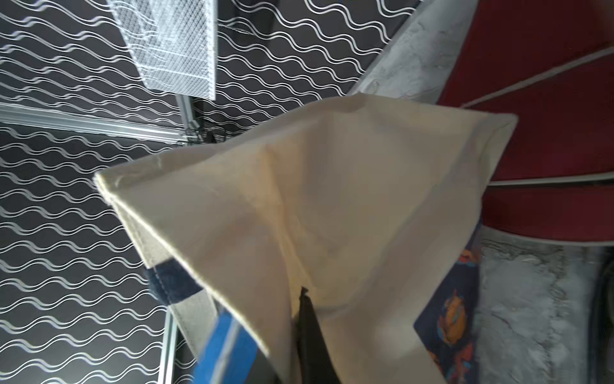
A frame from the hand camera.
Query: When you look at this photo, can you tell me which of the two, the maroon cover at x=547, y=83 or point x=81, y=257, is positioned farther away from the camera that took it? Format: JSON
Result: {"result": "point x=81, y=257"}
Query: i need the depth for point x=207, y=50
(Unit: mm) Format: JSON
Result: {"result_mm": 304}
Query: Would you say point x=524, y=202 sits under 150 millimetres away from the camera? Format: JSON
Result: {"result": false}
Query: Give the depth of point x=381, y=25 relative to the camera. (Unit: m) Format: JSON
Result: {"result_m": 0.408}
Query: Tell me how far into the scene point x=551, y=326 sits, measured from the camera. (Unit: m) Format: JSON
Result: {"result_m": 0.186}
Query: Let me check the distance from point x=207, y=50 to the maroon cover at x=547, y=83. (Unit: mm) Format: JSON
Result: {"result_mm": 369}
